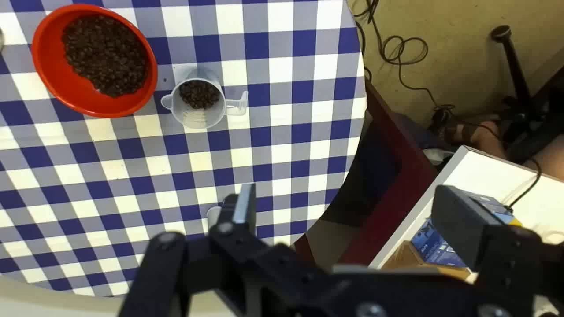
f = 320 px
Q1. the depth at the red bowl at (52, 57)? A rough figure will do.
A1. Depth: 47 centimetres.

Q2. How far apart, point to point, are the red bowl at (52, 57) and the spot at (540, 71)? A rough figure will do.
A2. Close to 195 centimetres.

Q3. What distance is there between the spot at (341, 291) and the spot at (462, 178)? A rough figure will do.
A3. Best guess: 79 centimetres.

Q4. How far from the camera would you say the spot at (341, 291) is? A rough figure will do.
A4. The spot at (341, 291) sits about 8 centimetres away.

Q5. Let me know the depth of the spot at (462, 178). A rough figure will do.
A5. Close to 75 centimetres.

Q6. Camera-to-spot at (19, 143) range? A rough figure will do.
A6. Depth: 55 centimetres.

